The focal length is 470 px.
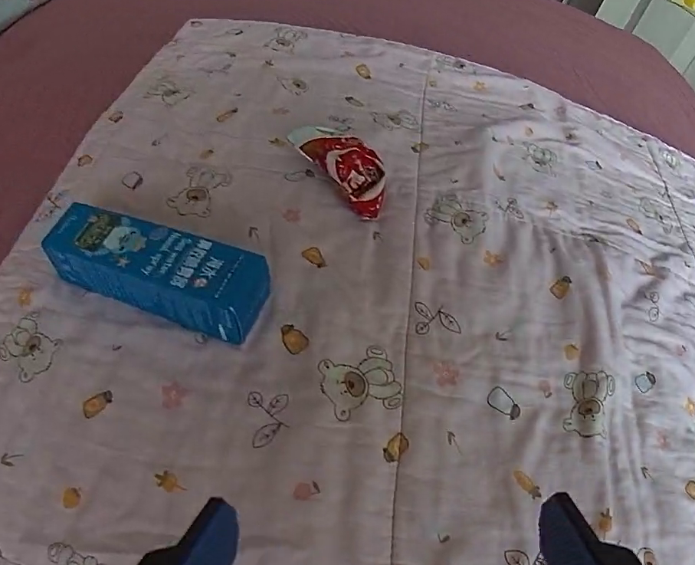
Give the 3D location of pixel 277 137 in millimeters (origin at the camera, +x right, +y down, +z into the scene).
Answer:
(-69, -144, 446)

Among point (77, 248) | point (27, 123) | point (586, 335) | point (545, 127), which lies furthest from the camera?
point (545, 127)

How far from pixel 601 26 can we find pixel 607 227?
3.822ft

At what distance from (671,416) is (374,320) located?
270mm

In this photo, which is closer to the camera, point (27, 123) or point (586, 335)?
point (586, 335)

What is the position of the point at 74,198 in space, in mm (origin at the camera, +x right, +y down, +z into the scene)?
(-250, -89, 379)

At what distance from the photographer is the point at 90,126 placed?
17.63 inches

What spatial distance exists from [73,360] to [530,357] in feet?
1.11

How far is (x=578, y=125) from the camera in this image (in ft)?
1.89

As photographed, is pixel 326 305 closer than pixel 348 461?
No

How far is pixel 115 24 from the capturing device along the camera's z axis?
0.62 m

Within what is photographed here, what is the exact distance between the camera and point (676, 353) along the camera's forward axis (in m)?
0.37

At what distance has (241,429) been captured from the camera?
0.27 m

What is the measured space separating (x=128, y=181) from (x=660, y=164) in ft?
2.29

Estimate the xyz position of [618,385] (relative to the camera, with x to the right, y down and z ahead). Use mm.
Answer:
(220, 75, 330)

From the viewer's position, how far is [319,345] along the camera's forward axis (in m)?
0.32

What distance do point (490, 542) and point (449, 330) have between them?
0.15m

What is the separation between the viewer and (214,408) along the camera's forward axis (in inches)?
11.00

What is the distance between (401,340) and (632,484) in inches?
8.15

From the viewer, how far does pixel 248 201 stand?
0.39m

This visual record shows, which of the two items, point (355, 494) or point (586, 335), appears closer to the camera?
point (355, 494)

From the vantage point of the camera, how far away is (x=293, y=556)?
0.23m

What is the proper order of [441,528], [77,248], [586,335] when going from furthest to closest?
[586,335], [77,248], [441,528]
